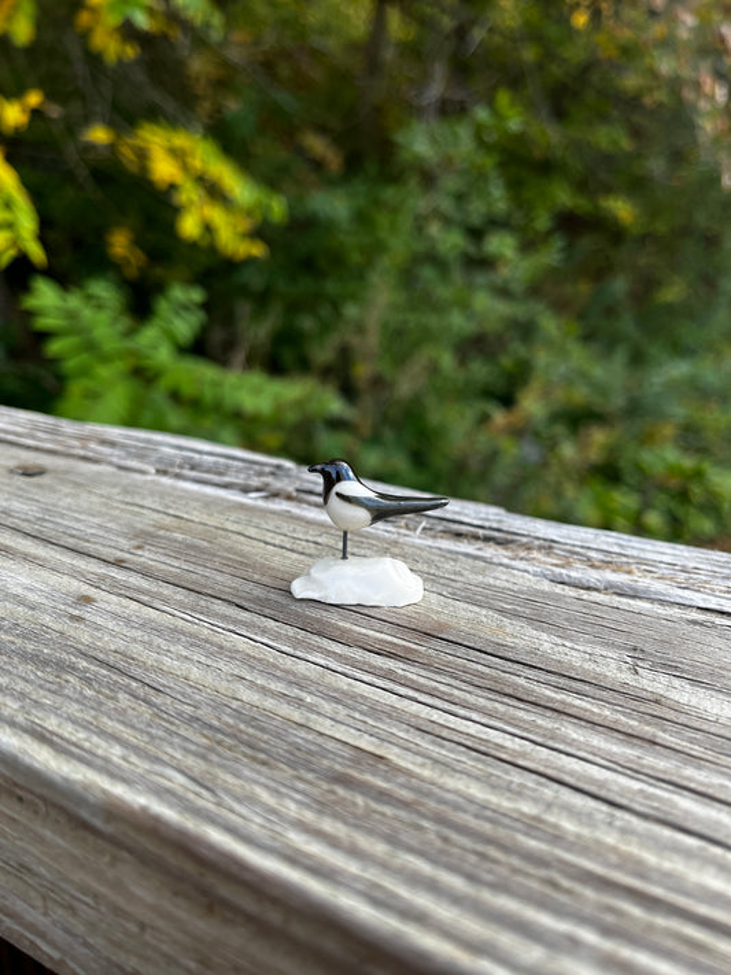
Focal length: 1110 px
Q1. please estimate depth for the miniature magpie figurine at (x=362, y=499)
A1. ~30.0 cm

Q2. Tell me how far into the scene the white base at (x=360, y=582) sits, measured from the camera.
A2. ~28.8 cm

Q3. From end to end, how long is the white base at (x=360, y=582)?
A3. ~3.4 cm

